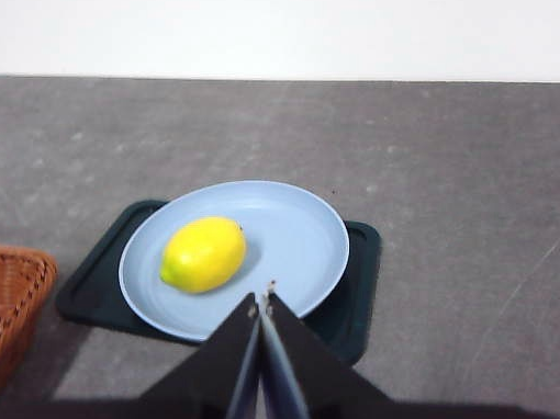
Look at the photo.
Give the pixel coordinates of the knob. This photo doesn't show any knob.
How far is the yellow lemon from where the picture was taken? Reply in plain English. Depth: 390mm.
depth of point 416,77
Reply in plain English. The depth is 744mm.
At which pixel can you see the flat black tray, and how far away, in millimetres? 357,279, 427mm
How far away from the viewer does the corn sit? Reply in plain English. I'd need a view that shows the corn, and this one doesn't.
